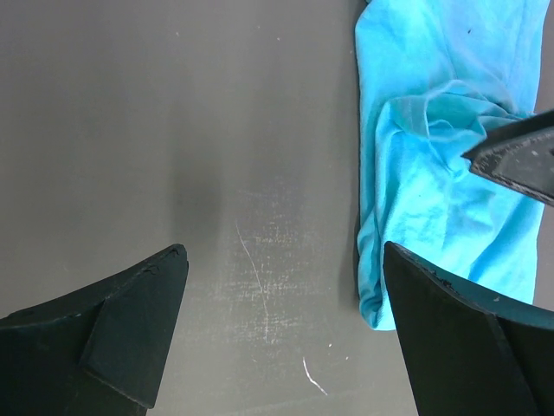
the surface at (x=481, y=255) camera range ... 29.4 cm.
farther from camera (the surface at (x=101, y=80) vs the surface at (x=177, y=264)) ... The surface at (x=101, y=80).
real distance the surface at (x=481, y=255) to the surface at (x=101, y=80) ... 31.7 cm.
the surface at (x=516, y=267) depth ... 30.3 cm.
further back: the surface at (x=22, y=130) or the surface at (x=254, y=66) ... The surface at (x=254, y=66).
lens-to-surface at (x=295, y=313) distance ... 24.7 cm.
